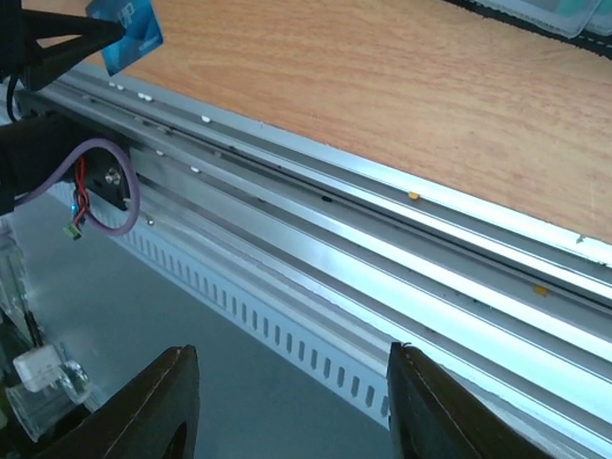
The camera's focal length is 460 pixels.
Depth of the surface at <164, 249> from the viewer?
About 387 millimetres
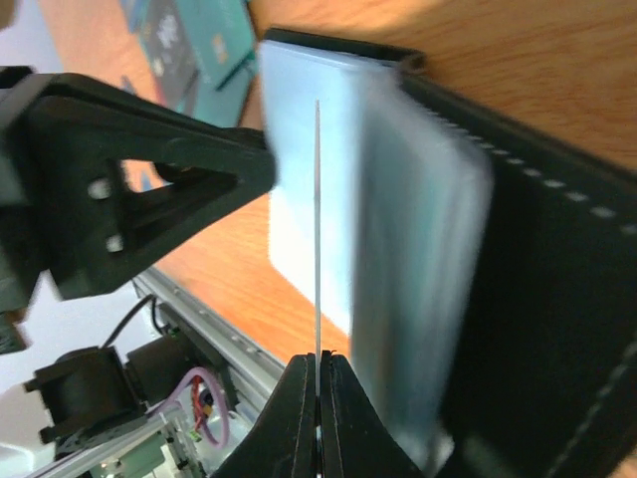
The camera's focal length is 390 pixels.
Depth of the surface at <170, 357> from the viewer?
About 410 millimetres
